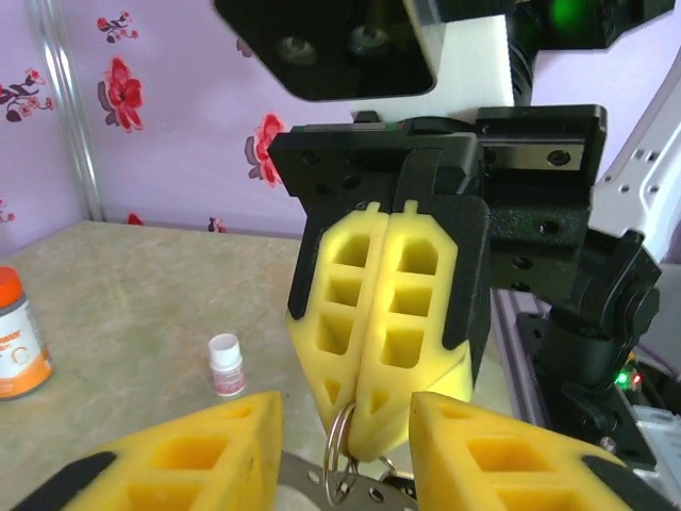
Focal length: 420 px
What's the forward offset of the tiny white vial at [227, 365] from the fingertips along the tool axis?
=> Around 20.0 cm
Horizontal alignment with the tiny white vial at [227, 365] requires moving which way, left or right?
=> Left
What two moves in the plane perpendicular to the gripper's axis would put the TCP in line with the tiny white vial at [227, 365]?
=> 10.4 cm to the left, 18.9 cm down
